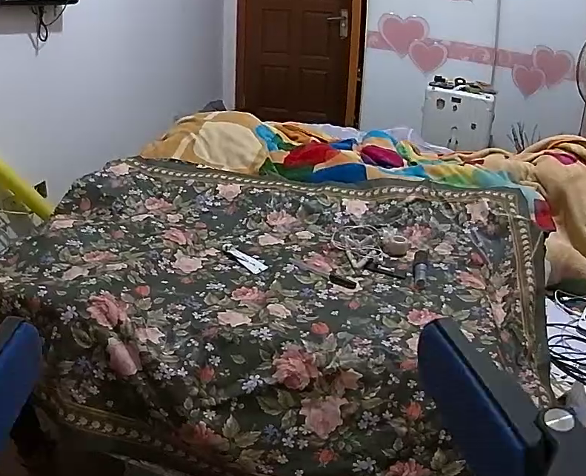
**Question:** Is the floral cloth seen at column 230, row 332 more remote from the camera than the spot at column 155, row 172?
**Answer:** no

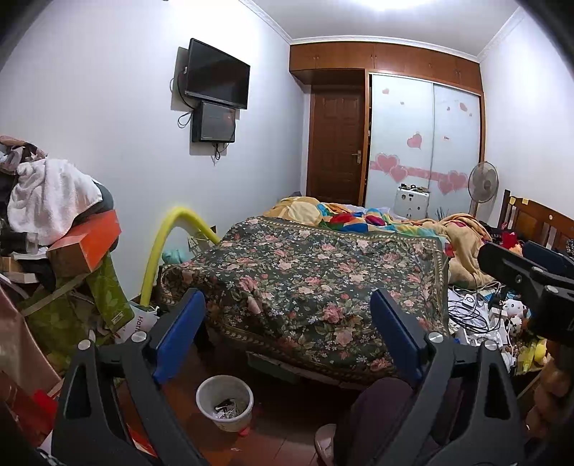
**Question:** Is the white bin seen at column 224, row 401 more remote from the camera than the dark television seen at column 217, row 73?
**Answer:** no

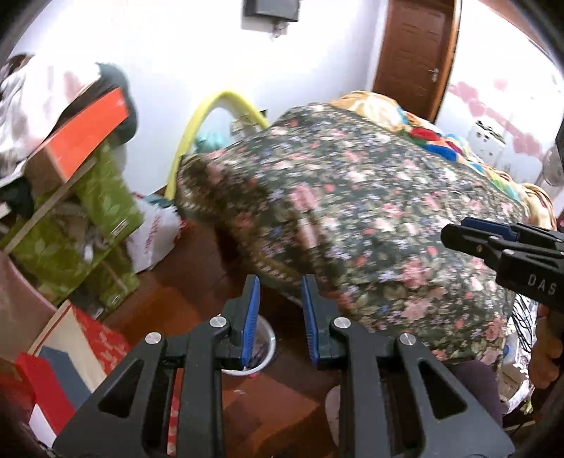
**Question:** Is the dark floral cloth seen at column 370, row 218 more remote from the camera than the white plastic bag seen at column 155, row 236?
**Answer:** no

